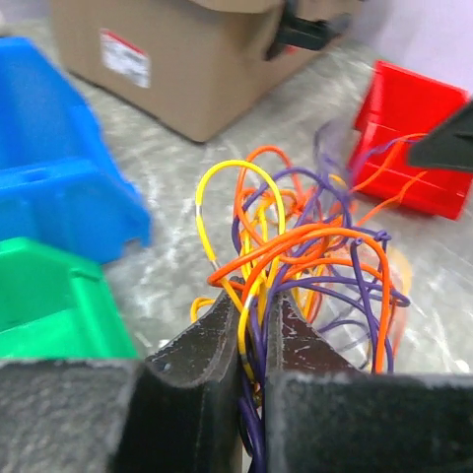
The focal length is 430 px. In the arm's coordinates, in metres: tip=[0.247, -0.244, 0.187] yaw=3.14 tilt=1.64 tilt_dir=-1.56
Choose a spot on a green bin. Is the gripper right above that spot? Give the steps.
Green bin: at (10, 300)
Spot straight below the gripper: (263, 289)
Offset right in the image ~ -0.137 m
Offset up in the image ~ 0.062 m, after correcting for the viewing angle (in raw pixels, the point is below the landing spot)
Image right, in the arm's axes = (cos(yaw), sin(yaw)) = (cos(3.14), sin(3.14)) = (-1.000, 0.002)
Image up, in the arm's axes = (-sin(yaw), cos(yaw)) = (-0.002, -1.000)
Move = offset right * image right + offset up * image up = -0.137 * (-1.000, 0.002) + 0.062 * (-0.002, -1.000) = (0.137, -0.062) m
Goal = tip + move = (0.247, -0.244) + (0.137, -0.062) = (0.384, -0.306) m
Distance to move = sqrt(0.137**2 + (-0.062)**2) = 0.150 m
Lined up (within 0.02 m)? 0.150 >= 0.02, so no
